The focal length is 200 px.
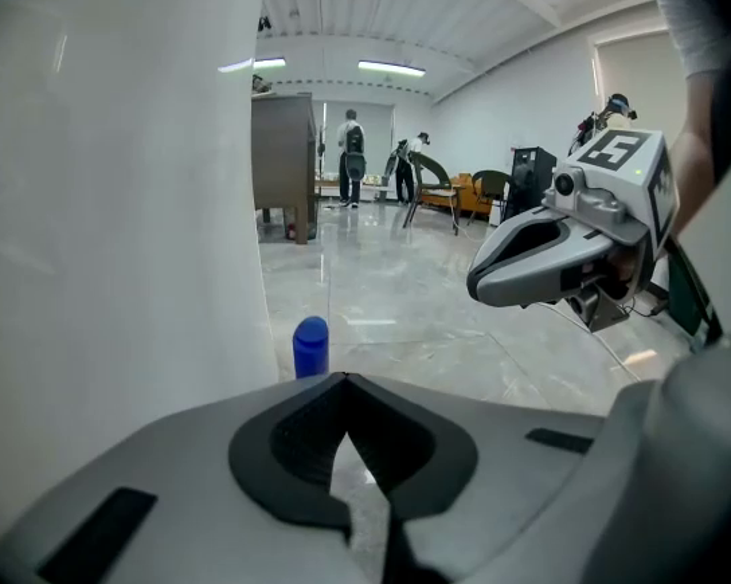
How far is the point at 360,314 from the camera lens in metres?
0.520

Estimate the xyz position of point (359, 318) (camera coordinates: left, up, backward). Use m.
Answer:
(0.015, -0.067, -0.504)

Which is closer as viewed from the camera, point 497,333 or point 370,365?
point 370,365

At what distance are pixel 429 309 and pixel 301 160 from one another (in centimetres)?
84.6

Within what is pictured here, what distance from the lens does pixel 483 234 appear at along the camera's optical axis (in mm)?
2035

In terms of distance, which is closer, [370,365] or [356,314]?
[370,365]

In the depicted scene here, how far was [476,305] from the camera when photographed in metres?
0.610

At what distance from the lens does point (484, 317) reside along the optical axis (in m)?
0.552

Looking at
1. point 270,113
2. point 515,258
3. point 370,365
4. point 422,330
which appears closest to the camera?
point 515,258

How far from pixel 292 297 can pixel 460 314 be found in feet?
1.580

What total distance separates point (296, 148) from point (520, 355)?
111.9cm

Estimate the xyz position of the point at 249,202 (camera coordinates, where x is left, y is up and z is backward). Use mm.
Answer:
(129, 99, -190)

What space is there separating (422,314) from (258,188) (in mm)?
906

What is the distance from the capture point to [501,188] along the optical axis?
6.700ft

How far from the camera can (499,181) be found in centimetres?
199.2

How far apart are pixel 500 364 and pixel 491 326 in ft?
0.468

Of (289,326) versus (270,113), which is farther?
(270,113)

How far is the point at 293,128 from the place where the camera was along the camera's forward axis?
2.352 ft

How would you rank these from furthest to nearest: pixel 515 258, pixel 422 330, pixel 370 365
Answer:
pixel 422 330
pixel 370 365
pixel 515 258

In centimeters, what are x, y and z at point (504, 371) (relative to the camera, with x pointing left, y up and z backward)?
(-29.1, -16.9, -37.5)

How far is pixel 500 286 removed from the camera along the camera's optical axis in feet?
0.391

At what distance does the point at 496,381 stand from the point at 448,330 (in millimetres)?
167

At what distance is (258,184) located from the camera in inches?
31.77
